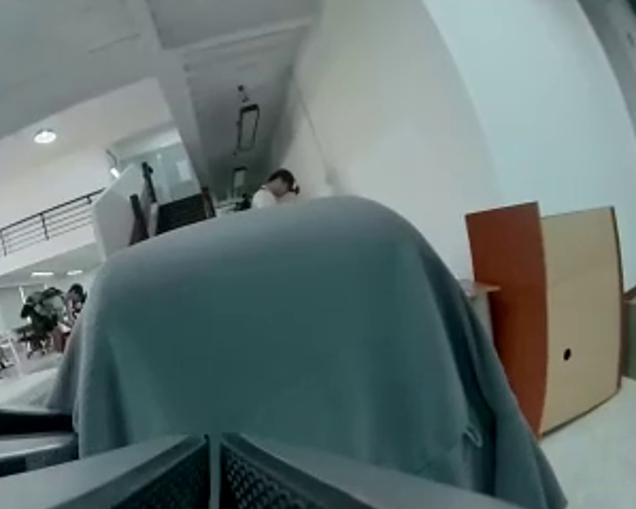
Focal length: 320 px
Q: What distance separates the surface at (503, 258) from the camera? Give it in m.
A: 1.468 m.
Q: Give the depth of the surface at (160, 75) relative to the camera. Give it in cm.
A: 214.2 cm.
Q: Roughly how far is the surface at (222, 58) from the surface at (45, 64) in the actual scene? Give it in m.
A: 1.532 m.
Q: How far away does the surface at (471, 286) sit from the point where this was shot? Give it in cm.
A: 151.0 cm.
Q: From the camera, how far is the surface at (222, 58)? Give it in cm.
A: 263.4 cm.
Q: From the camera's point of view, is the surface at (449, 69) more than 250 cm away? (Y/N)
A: N.
